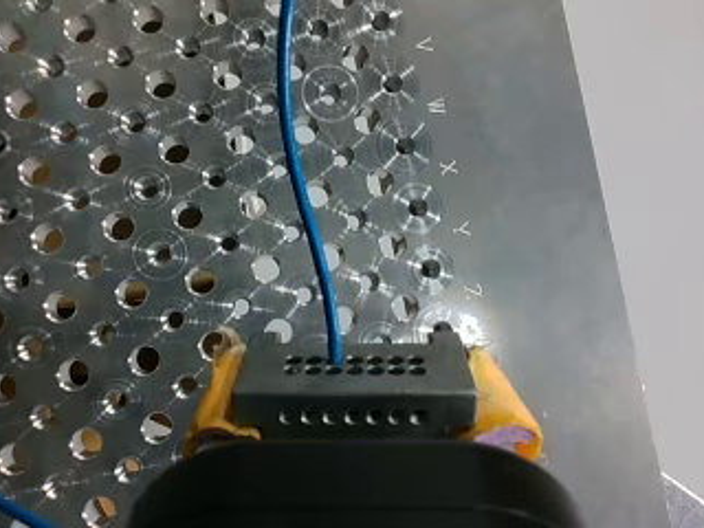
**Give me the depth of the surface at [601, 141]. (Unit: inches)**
8.9 in

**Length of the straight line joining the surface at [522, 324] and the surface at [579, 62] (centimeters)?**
9.0 cm

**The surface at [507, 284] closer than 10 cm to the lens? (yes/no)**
no

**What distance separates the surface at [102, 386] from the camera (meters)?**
0.191 m

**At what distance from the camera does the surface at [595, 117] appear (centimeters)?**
22.5 cm

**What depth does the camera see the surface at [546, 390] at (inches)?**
8.3 in

